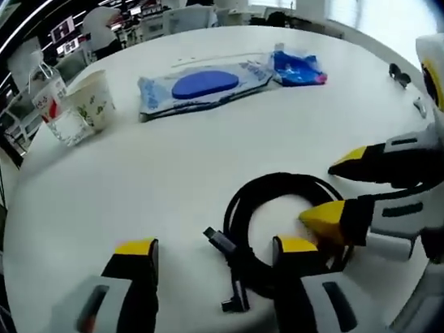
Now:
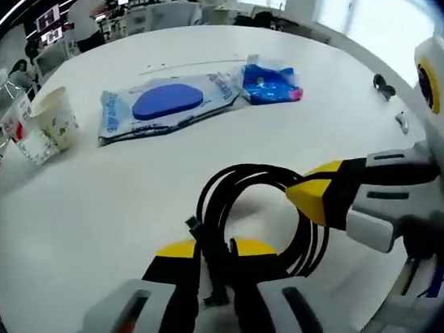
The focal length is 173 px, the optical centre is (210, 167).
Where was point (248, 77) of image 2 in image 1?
[278, 62]
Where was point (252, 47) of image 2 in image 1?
[273, 42]
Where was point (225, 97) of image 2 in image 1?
[259, 79]
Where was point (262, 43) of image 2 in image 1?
[281, 39]
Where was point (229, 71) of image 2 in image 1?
[258, 60]
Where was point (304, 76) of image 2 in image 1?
[326, 65]
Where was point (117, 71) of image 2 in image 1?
[147, 65]
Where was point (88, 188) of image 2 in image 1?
[129, 159]
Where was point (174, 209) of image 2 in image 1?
[224, 170]
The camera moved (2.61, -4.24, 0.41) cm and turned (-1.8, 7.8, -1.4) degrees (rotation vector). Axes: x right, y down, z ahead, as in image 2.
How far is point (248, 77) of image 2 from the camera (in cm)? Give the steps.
In image 1: (278, 62)
Lens distortion: too large to triangulate
Depth: about 25.8 cm
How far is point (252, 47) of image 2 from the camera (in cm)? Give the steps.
In image 1: (273, 42)
Lens distortion: too large to triangulate
Depth: about 46.4 cm
